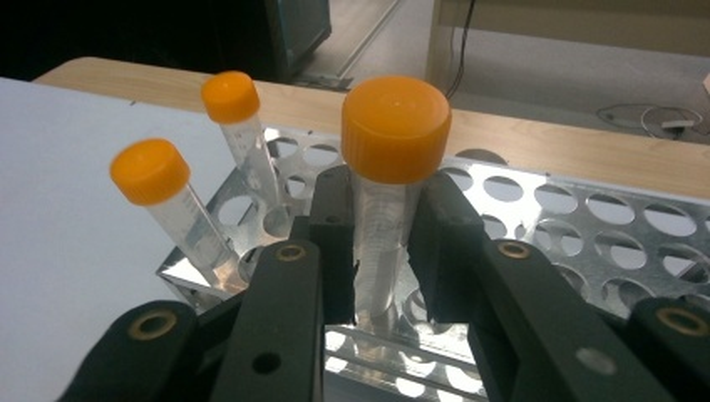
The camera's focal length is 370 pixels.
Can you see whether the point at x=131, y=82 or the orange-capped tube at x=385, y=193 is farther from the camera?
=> the point at x=131, y=82
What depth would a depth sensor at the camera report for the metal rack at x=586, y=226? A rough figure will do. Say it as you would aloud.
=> fifteen centimetres
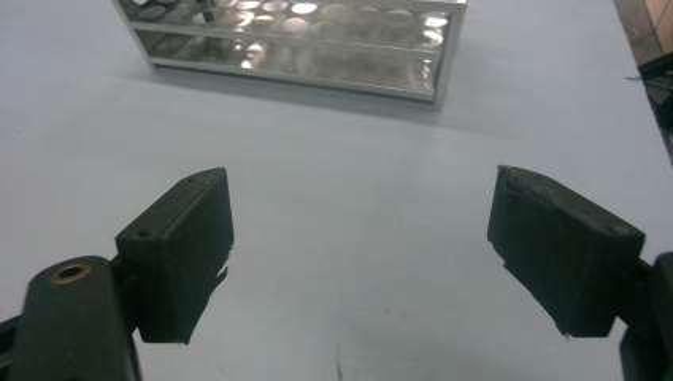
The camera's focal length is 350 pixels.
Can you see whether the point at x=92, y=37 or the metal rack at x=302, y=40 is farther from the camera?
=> the point at x=92, y=37
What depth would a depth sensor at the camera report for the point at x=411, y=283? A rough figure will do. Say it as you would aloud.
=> seventeen centimetres
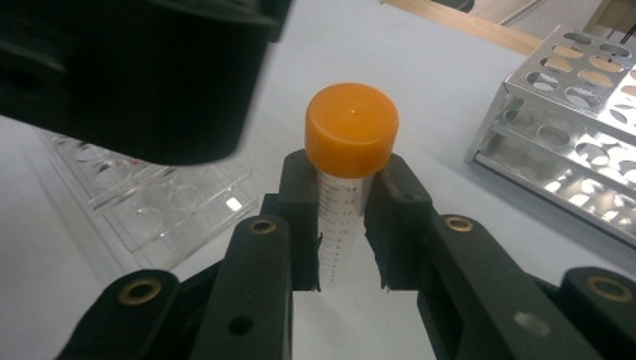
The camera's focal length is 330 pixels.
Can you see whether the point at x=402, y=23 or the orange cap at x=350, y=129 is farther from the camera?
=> the point at x=402, y=23
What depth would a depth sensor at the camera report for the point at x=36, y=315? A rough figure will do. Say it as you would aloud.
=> eighteen centimetres
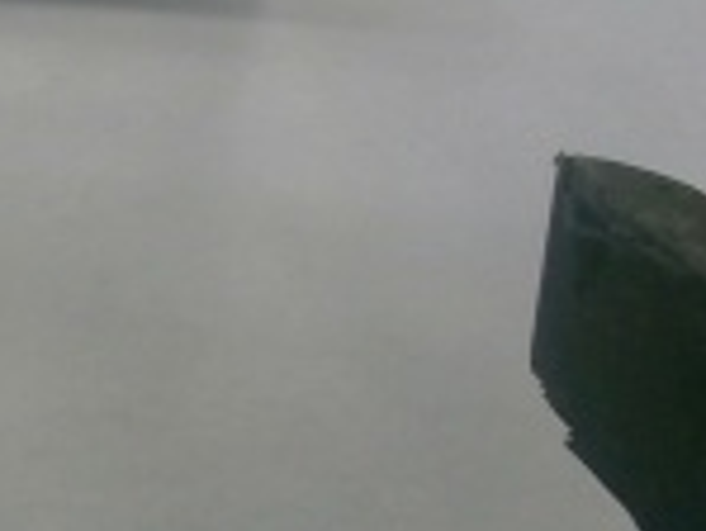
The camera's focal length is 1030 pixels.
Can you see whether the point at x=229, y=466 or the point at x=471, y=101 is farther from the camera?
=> the point at x=471, y=101
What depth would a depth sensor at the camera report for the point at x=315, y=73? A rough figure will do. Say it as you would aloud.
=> twenty-one centimetres
